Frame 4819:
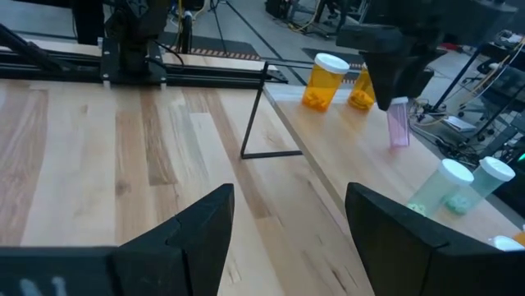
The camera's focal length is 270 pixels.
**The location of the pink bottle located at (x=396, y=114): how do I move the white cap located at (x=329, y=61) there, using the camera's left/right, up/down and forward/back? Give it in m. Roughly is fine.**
right 0.08 m, then down 0.07 m, then back 0.01 m

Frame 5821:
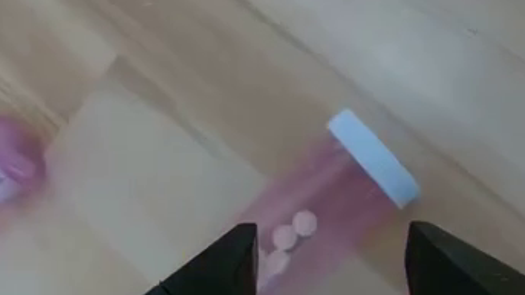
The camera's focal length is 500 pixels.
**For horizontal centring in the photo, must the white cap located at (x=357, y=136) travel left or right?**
left

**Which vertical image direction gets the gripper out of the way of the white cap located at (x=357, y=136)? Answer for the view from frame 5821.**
down

